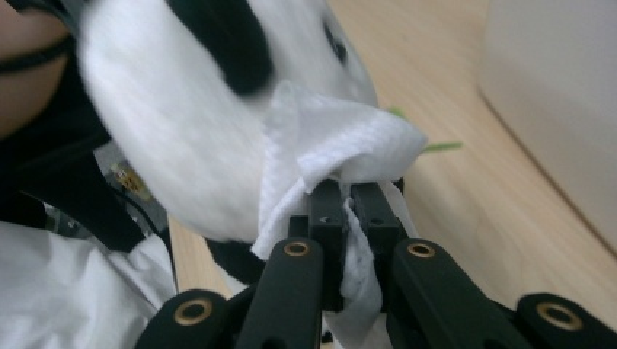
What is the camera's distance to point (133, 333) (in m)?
0.31

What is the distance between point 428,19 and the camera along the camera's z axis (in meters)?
0.40

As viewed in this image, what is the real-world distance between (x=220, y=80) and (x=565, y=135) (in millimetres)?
223

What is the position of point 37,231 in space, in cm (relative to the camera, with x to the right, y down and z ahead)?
(-34.0, 7.1, 39.4)

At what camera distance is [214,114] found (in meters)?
0.12

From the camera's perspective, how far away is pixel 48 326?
312 mm

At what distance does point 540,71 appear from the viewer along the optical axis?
21.1 cm

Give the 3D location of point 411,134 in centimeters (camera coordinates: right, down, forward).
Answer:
(3.6, -1.4, 10.8)

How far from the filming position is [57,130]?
411 mm

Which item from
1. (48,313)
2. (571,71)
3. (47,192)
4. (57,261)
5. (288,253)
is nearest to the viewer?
(288,253)

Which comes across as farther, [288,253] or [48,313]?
[48,313]

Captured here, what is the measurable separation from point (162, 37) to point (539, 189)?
27.4cm

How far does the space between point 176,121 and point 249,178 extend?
41 mm

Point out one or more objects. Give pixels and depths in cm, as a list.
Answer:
- white wipe (342, 146): 9.8 cm

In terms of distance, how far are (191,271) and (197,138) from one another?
0.675 ft

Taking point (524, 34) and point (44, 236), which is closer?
point (524, 34)

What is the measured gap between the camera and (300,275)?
6.2cm

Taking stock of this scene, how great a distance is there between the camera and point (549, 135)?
0.733 feet
